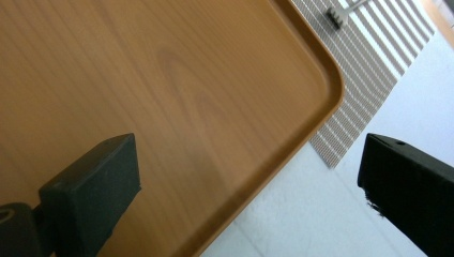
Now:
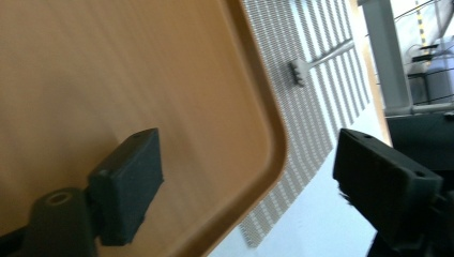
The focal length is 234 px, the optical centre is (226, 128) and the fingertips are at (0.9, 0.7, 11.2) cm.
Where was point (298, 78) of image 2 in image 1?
[338, 23]
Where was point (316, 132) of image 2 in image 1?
[372, 67]
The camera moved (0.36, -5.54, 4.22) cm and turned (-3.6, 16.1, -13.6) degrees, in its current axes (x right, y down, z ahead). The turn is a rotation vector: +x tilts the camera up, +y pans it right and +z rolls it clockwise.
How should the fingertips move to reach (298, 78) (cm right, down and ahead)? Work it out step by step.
Match in image 1: (338, 23)
Lens distortion: small
Corrected for the turn = (338, 23) rotated by (3.6, -16.1, 13.6) degrees = (288, 36)
Disparity in y = 36 - 78 = -42 px
Pixels from centre = 36 - 128 = -92 px
Depth = (focal length · move down - pixels from centre · move ahead) / disparity = (234 · (-5.54) - (-92) · 4.22) / (-42) = (-1296.36 - (-388.24)) / (-42) = -908.12 / (-42) = 21.6 cm
Right of the camera = (x - centre x) · depth / focal length = (298 - 226) · 21.6 / 234 = 6.6 cm
Down from the camera = (y - centre y) · depth / focal length = (78 - 128) · 21.6 / 234 = -4.6 cm
From the fingertips = (right, down, depth) - fingertips = (6.6, -4.6, 21.6) - (0.9, 0.7, 11.2) = (5.7, -5.3, 10.4) cm
Between the fingers? no
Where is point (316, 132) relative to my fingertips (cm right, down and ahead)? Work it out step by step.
Match in image 1: (372, 67)
Lens distortion: small
Corrected for the turn = (372, 67) rotated by (3.6, -16.1, 13.6) degrees = (304, 85)
Disparity in y = 85 - 132 = -47 px
Pixels from centre = 85 - 128 = -43 px
Depth = (focal length · move down - pixels from centre · move ahead) / disparity = (234 · (-5.54) - (-43) · 4.22) / (-47) = (-1296.36 - (-181.46)) / (-47) = -1114.9 / (-47) = 23.7 cm
Right of the camera = (x - centre x) · depth / focal length = (316 - 226) · 23.7 / 234 = 9.1 cm
Down from the camera = (y - centre y) · depth / focal length = (132 - 128) · 23.7 / 234 = 0.4 cm
From the fingertips = (right, down, depth) - fingertips = (9.1, 0.4, 23.7) - (0.9, 0.7, 11.2) = (8.2, -0.3, 12.5) cm
Between the fingers? no
